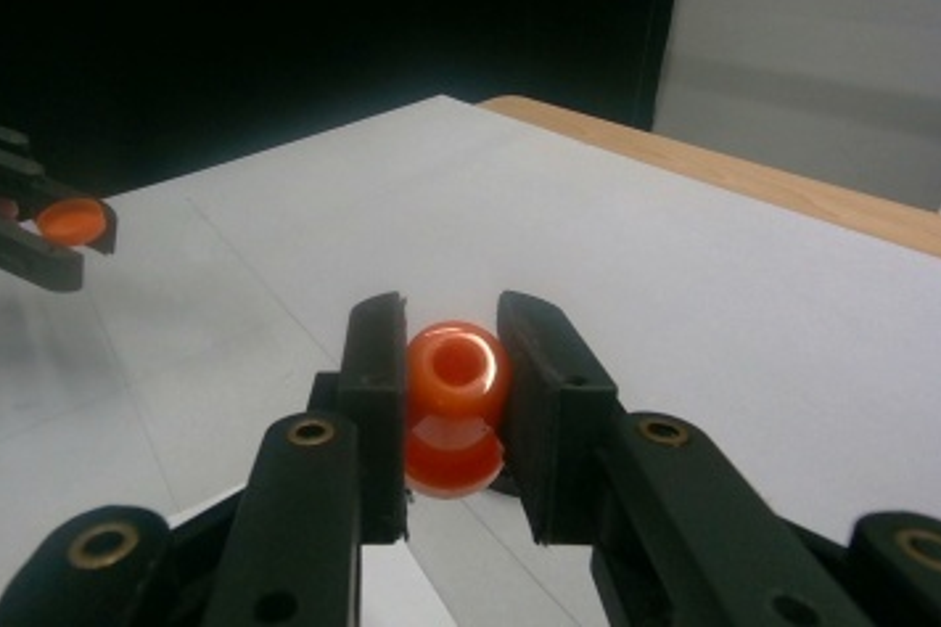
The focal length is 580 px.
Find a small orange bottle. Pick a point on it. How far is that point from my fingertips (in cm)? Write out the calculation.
Where the fingertips would meet: pixel (445, 353), depth ≈ 11.2 cm
Small orange bottle: pixel (458, 363), depth ≈ 9.5 cm
Forward = object depth - fingertip depth = 9.5 - 11.2 = -1.7 cm
Right of the fingertips ≈ 0.1 cm
Down from the fingertips ≈ 0.1 cm
Straight-line distance = √(forward² + right² + down²) = √((-1.7)² + 0.1² + 0.1²) = 1.7 cm
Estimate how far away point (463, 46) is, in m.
1.006
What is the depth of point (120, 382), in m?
0.290
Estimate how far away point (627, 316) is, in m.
0.294
